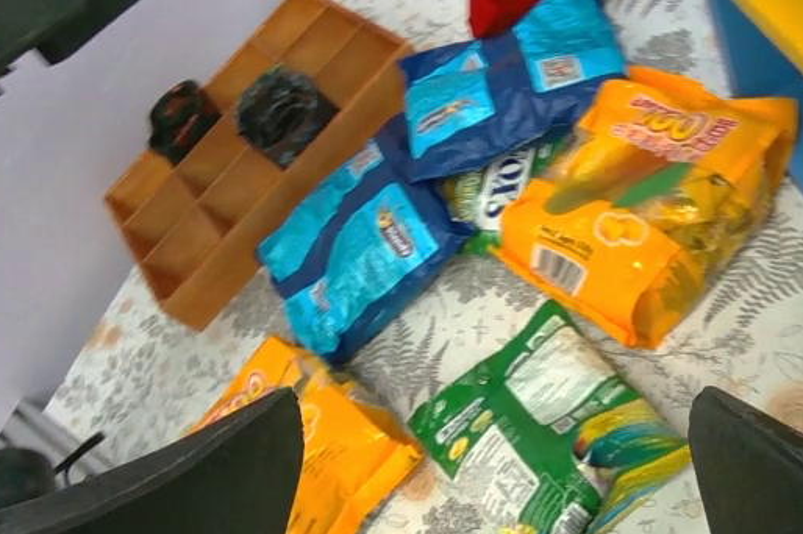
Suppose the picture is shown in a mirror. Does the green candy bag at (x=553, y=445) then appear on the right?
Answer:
No
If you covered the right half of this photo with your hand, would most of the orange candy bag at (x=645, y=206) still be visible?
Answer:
No
